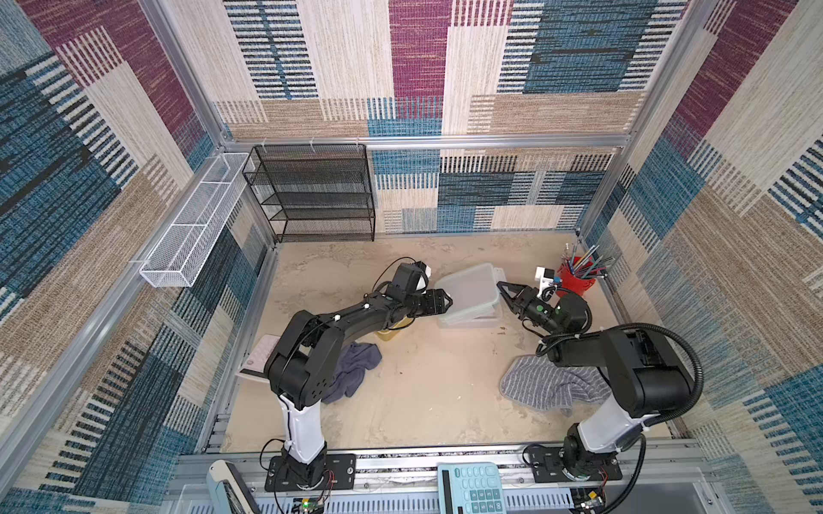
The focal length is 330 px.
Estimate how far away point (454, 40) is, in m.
0.77
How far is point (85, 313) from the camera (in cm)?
55.8
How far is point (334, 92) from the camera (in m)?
0.86
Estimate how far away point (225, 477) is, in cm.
71.5
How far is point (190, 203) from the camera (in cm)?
77.4
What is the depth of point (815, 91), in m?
0.53
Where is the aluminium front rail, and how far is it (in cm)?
(545, 469), 74.5 cm
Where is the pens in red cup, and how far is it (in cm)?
(584, 265), 100.1 cm
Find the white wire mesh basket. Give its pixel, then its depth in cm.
(181, 250), 73.4 cm
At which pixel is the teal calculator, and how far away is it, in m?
(462, 487), 0.710 m
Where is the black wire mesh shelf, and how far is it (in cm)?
(305, 191), 111.1 cm
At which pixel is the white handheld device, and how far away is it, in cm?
(227, 494), 70.1 cm
